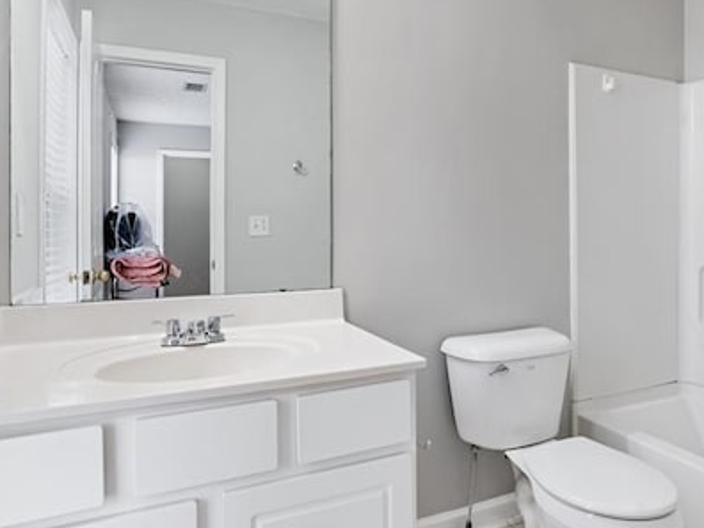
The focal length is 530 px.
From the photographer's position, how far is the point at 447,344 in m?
1.81

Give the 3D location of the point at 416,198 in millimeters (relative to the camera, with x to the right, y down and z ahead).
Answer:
(225, -228, 1784)

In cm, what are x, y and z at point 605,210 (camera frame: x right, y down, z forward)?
(105, -22, 212)

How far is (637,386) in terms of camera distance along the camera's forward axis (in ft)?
7.32

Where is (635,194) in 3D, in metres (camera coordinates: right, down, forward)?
(1.21, -0.30, 2.18)

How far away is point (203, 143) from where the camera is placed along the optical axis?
156cm

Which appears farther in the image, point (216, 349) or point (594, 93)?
point (594, 93)

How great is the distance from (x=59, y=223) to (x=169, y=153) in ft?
1.13

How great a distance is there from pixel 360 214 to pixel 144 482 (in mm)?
976

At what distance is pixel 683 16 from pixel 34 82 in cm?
260

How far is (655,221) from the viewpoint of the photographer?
2242 mm

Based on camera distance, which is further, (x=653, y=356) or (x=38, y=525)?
(x=653, y=356)

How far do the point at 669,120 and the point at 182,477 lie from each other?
7.77 feet

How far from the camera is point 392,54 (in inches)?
67.6

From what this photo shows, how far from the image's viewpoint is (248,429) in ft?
3.57

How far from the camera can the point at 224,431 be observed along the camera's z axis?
1073 millimetres

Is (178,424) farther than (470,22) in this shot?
No

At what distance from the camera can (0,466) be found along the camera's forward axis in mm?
928

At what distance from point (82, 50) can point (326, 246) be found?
87cm

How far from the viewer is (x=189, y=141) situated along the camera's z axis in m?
1.54

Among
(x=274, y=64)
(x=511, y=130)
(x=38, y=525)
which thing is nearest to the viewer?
(x=38, y=525)

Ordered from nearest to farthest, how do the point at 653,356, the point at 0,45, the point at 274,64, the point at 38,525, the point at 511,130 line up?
the point at 38,525, the point at 0,45, the point at 274,64, the point at 511,130, the point at 653,356

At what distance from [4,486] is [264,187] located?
0.96 metres
